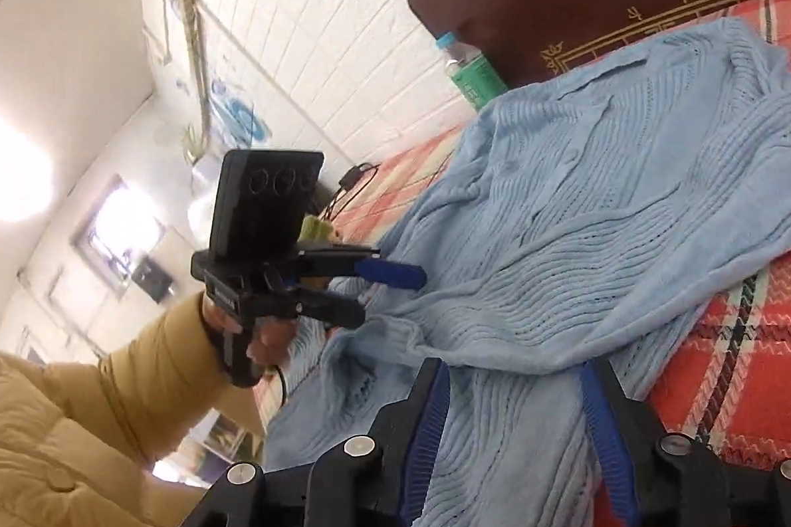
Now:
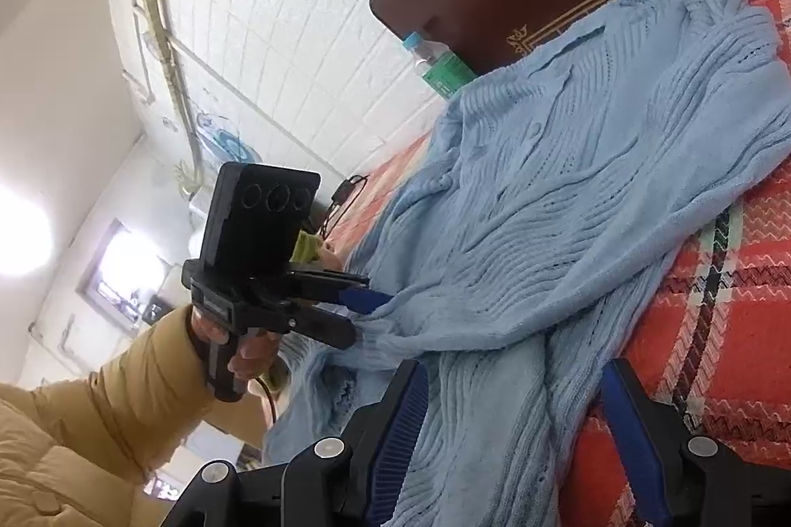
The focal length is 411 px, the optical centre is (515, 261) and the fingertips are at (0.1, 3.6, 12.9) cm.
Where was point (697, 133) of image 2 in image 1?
[742, 200]
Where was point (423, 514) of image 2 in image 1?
[459, 517]
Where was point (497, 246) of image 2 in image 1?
[539, 271]
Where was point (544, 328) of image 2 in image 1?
[587, 360]
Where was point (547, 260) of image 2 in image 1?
[589, 293]
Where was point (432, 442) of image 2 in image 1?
[461, 447]
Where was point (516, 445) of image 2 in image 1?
[560, 462]
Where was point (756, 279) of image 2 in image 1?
[776, 335]
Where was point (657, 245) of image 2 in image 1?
[696, 297]
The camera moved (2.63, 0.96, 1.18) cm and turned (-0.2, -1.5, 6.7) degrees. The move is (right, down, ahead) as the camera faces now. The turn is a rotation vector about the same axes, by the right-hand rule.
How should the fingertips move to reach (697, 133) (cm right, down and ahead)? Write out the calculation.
Same point in image 1: (742, 200)
Lens distortion: too large to triangulate
Estimated depth: about 13.3 cm
Right of the camera: about 6.6 cm
Down from the camera: about -4.7 cm
Offset = (right, down, depth) - fingertips = (6.6, -4.7, 13.3) - (0.1, 3.6, 12.9) = (6.5, -8.3, 0.4) cm
Between the fingers? no
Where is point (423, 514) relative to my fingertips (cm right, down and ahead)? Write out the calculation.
Same point in image 1: (459, 517)
Lens distortion: too large to triangulate
Estimated depth: about 12.5 cm
Right of the camera: about -3.3 cm
Down from the camera: about 9.1 cm
Offset = (right, down, depth) - fingertips = (-3.3, 9.1, 12.5) - (0.1, 3.6, 12.9) = (-3.4, 5.5, -0.4) cm
Between the fingers? no
